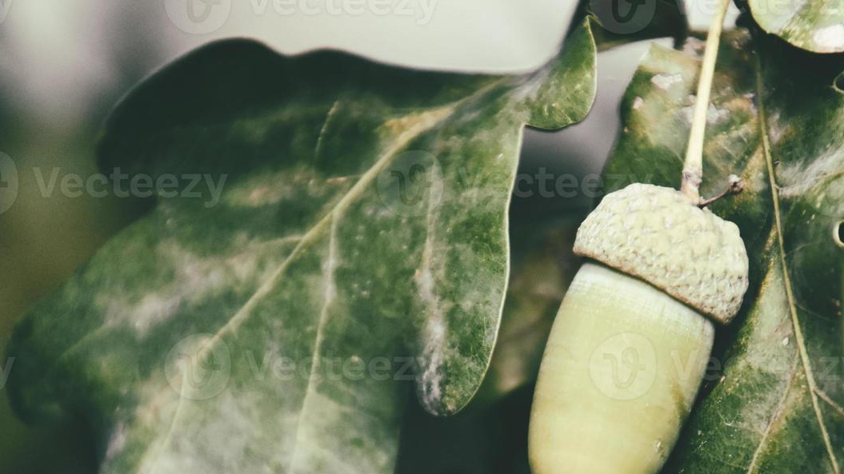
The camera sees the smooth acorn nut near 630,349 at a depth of 11 centimetres.
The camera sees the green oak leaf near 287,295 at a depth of 13 centimetres.
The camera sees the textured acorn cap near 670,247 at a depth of 11 centimetres.
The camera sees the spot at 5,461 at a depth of 17 centimetres.
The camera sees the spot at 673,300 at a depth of 11 centimetres.
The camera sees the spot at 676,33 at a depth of 13 centimetres.
